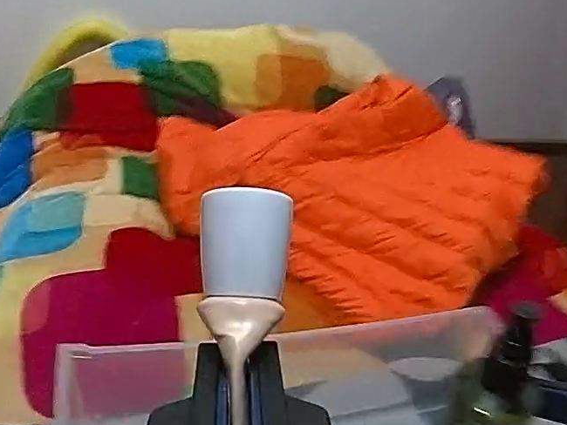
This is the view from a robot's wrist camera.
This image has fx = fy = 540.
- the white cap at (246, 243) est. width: 2.1 centimeters
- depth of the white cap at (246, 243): 12.2 centimeters
